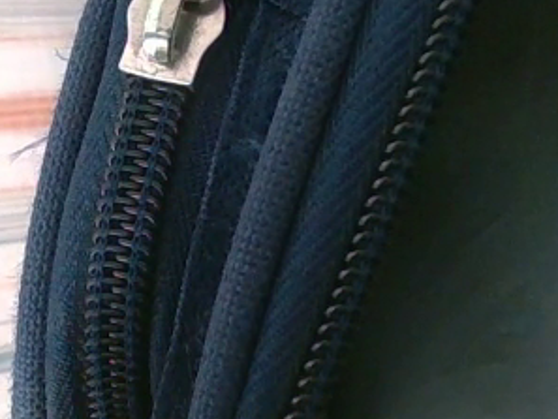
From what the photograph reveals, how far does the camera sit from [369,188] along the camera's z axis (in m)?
0.066

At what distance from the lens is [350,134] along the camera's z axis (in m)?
0.066

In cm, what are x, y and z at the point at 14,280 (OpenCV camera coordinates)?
(-24.4, 6.6, 66.1)

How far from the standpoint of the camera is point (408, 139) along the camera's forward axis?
0.066 m

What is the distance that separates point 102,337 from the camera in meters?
0.081

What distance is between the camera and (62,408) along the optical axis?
3.22 inches

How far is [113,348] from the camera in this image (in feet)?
0.267

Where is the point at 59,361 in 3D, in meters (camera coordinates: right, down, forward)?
(-0.025, 0.017, 0.081)

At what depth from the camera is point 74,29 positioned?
27.95 inches

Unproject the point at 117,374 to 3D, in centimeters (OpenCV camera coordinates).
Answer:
(-1.8, 1.9, 8.2)

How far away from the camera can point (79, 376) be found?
0.269ft

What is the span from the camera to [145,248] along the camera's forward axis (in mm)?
81
